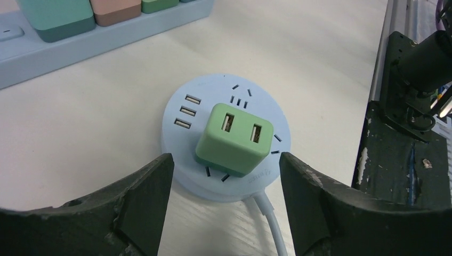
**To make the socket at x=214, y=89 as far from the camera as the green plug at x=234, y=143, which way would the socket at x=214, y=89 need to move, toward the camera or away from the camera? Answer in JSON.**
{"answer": "toward the camera"}

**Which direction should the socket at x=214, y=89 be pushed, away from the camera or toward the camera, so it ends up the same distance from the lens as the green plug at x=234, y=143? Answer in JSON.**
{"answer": "toward the camera"}

